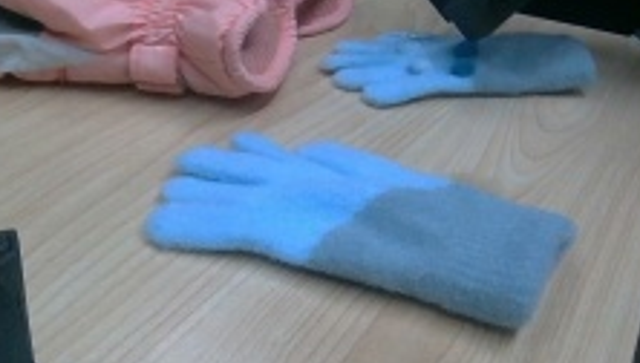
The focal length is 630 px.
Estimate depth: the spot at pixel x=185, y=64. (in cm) 27.3 centimeters
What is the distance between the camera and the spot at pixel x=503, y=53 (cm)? 33.6 centimeters
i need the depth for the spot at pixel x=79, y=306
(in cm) 17.4 centimeters
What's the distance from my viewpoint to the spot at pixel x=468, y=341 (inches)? 6.9 inches
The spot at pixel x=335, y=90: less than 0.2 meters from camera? nope
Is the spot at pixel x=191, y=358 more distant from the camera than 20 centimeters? nope
